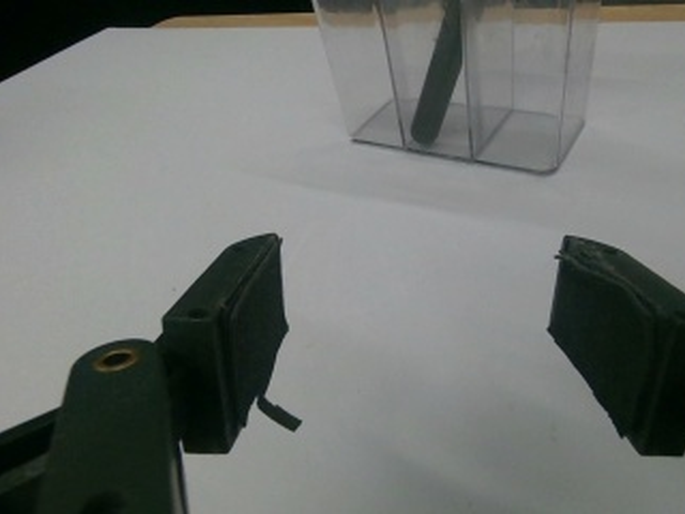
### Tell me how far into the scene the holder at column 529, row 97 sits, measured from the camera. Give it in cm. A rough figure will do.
About 20 centimeters.

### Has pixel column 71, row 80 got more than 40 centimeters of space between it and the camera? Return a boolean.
True

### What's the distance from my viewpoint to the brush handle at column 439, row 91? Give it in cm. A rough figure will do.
About 22 centimeters.

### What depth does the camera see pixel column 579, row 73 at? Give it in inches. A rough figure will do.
About 8 inches.

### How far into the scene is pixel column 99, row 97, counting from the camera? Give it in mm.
About 450 millimeters.

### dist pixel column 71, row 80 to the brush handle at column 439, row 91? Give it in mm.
About 447 millimeters.

